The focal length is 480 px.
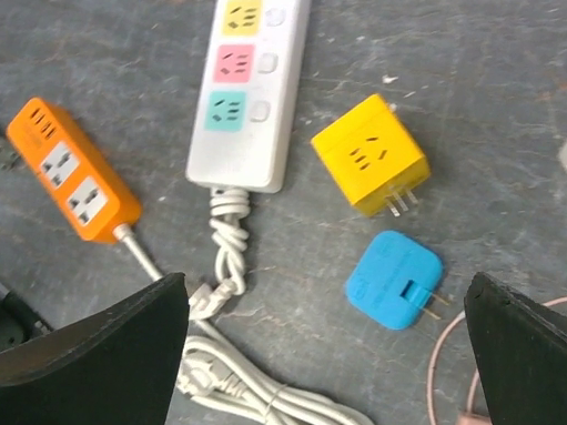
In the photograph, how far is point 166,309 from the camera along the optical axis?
0.426 ft

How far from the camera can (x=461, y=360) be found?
1.102ft

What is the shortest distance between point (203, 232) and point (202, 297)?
0.066 meters

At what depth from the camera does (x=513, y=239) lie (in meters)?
0.337

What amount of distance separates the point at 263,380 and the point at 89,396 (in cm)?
29.8

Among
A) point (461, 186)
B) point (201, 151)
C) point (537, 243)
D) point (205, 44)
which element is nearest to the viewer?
point (537, 243)

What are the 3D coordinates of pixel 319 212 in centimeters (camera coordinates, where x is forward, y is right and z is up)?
(39.6, 3.0, 0.0)

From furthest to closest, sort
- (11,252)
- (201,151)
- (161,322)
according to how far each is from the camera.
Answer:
(11,252), (201,151), (161,322)

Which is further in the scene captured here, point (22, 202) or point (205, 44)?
point (22, 202)

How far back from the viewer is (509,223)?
13.36 inches

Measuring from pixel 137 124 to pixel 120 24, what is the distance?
0.368 feet

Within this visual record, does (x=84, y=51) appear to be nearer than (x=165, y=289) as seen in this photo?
No

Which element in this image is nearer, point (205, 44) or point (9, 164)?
point (205, 44)

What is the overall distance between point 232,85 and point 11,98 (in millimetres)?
281

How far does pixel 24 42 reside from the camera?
1.809 feet

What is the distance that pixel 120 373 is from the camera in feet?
0.338

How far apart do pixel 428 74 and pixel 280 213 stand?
0.546 feet

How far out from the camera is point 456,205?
1.168 ft

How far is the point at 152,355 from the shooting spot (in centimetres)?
12.0

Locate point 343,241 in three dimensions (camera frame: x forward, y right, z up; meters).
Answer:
(0.384, 0.049, -0.023)

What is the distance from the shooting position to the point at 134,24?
50.0 cm

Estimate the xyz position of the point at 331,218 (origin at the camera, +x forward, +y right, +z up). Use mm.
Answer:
(391, 40, -5)

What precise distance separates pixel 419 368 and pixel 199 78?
32.2 centimetres
